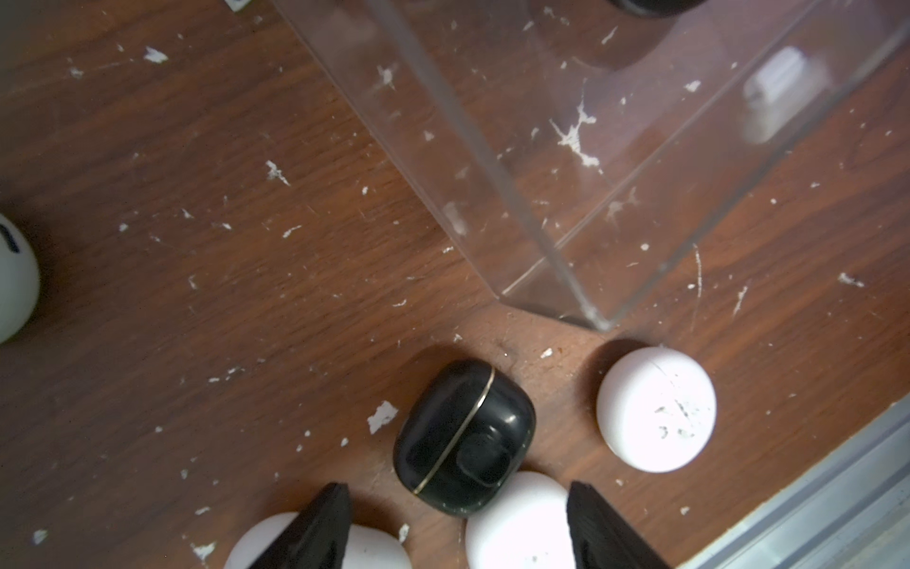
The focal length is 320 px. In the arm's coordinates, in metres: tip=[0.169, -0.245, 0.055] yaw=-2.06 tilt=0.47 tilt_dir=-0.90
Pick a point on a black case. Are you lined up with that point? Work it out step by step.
Black case: pixel (465, 438)
Spot straight below the gripper: (444, 452)
Offset right in the picture ~ 0.008 m
Offset up in the picture ~ 0.004 m
Picture right, in the arm's axes = (cos(yaw), sin(yaw)) = (cos(-2.06), sin(-2.06)) = (-0.470, -0.883)
Picture up, in the arm's axes = (-sin(yaw), cos(yaw)) = (0.883, -0.470)
Move = offset right * picture right + offset up * picture up = 0.008 * (-0.470, -0.883) + 0.004 * (0.883, -0.470) = (0.000, -0.009) m
New position = tip + move = (0.169, -0.245) + (0.000, -0.009) = (0.169, -0.254) m
Length of the move = sqrt(0.000**2 + (-0.009)**2) = 0.009 m
Lined up (within 0.02 m)? 0.009 < 0.02, so yes
